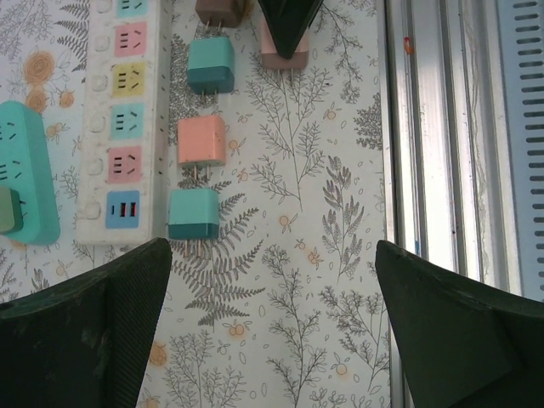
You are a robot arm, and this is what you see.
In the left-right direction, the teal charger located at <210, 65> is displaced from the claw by 5.8 centimeters to the left.
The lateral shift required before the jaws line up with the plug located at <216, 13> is 5.6 centimeters to the left.
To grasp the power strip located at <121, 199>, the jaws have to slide left.
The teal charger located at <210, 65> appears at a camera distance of 30.8 centimeters.
